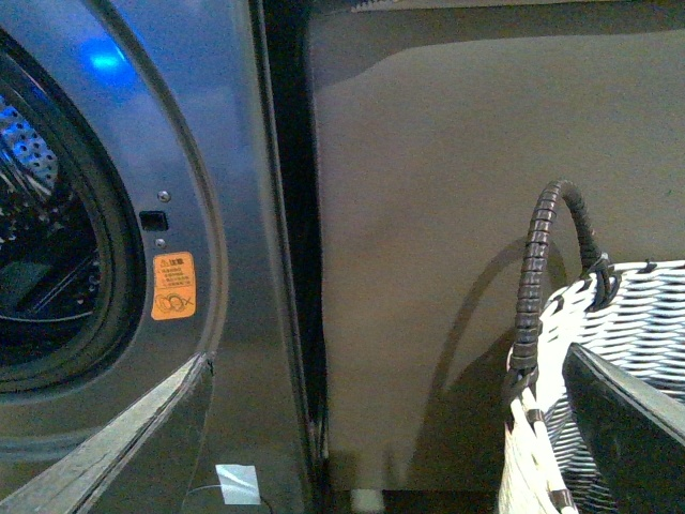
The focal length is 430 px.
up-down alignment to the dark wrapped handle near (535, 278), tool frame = 3.9 cm down
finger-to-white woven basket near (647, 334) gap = 34.1 cm
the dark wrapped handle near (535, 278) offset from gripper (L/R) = 8.4 cm right
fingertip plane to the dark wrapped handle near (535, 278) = 9.6 cm
